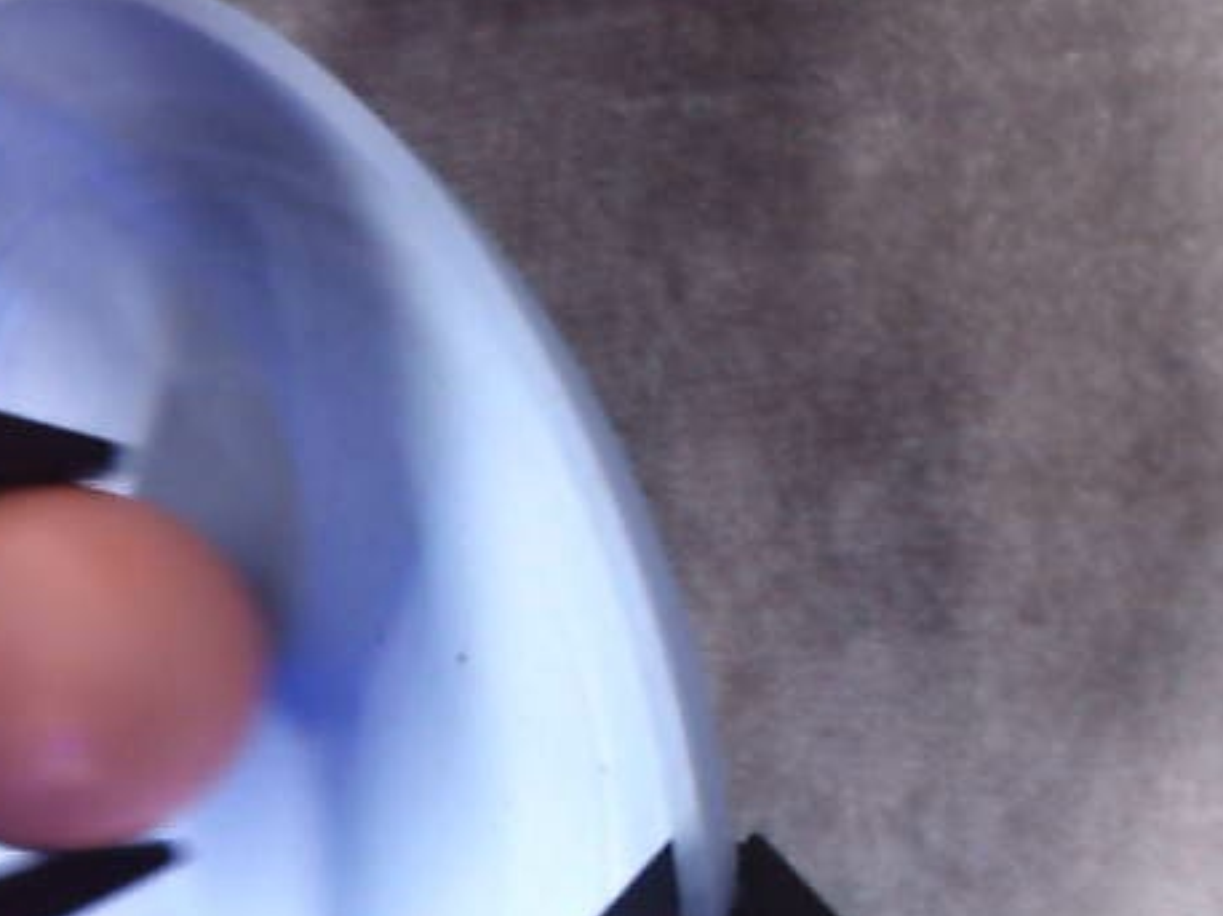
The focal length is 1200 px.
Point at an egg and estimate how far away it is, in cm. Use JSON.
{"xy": [62, 663], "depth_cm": 14.6}
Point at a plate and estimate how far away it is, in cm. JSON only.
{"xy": [452, 698], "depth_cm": 15.0}
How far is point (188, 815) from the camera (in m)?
0.179
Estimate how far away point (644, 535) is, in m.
0.126
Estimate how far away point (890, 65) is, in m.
0.176
